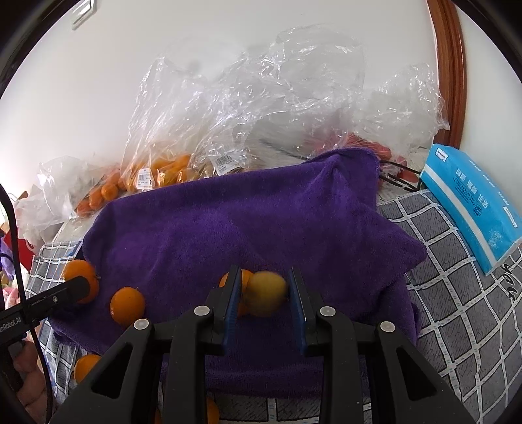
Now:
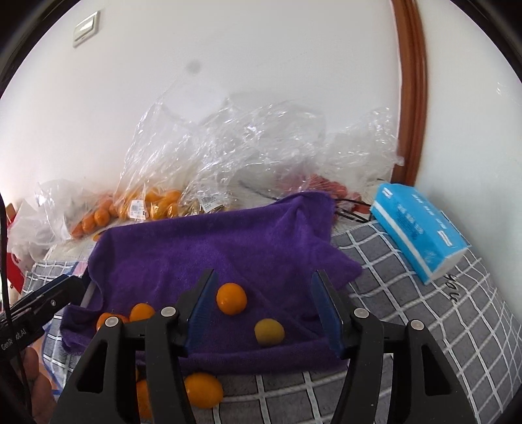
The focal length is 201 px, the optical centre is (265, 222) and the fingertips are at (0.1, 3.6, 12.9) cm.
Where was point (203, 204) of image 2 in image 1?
[217, 167]
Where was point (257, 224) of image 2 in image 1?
[282, 188]
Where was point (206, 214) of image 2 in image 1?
[219, 177]
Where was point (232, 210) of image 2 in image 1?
[251, 171]
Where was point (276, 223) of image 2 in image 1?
[307, 187]
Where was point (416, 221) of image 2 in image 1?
[479, 192]
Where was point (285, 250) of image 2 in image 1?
[320, 222]
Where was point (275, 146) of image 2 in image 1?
[303, 86]
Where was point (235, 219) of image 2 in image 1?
[254, 181]
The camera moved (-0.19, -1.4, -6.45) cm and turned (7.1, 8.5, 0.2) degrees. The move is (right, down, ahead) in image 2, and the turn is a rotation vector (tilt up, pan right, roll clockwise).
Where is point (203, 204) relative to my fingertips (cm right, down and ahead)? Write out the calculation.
In image 1: (217, 167)
Lens distortion: small
Corrected for the turn = (217, 167) rotated by (-7.1, -8.5, -0.2) degrees = (186, 191)
Parallax in x = 186 − 203 = -17 px
Pixels from centre = 186 − 265 = -79 px
Depth = (focal length × move right − pixels from centre × move ahead) / parallax = (201 × (-0.19) − (-79) × (-6.45)) / (-17) = (-38.19 − 509.55) / (-17) = -547.74 / (-17) = 32.2 cm
Right of the camera ≈ -10.2 cm
Down from the camera ≈ -2.8 cm
Offset = (right, down, depth) − fingertips = (-10.2, -2.8, 32.2) − (0.1, 3.6, 12.9) = (-10.3, -6.4, 19.3) cm
Is that point where the fingertips would close? no
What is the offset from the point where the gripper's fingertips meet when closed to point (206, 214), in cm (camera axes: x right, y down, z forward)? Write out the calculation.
In image 1: (219, 177)
Lens distortion: small
Corrected for the turn = (219, 177) rotated by (-7.1, -8.5, -0.2) degrees = (187, 201)
Parallax in x = 187 − 206 = -19 px
Pixels from centre = 187 − 265 = -78 px
Depth = (focal length × move right − pixels from centre × move ahead) / parallax = (201 × (-0.19) − (-78) × (-6.45)) / (-19) = (-38.19 − 503.1) / (-19) = -541.29 / (-19) = 28.5 cm
Right of the camera ≈ -8.6 cm
Down from the camera ≈ -1.1 cm
Offset = (right, down, depth) − fingertips = (-8.6, -1.1, 28.5) − (0.1, 3.6, 12.9) = (-8.7, -4.7, 15.6) cm
Is that point where the fingertips would close? no
